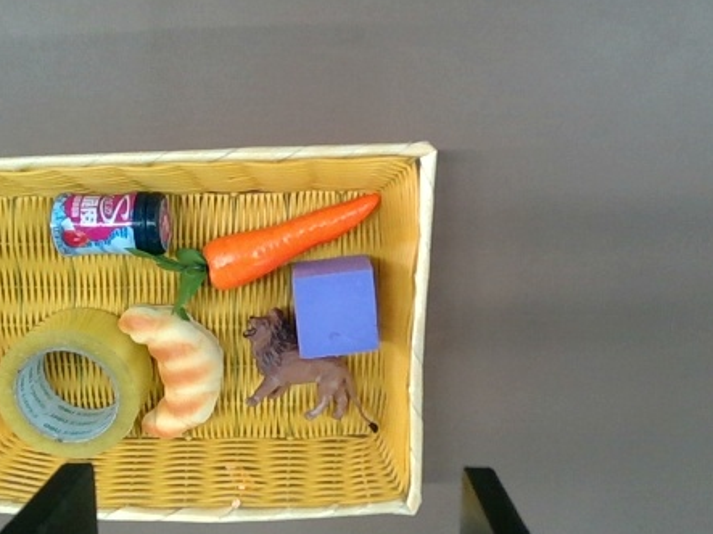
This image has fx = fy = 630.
1. Suppose the lens faces north horizontally: is the tape more to the west or east of the image centre?
west
2. Which half of the photo would you search to find the tape, right or left?
left
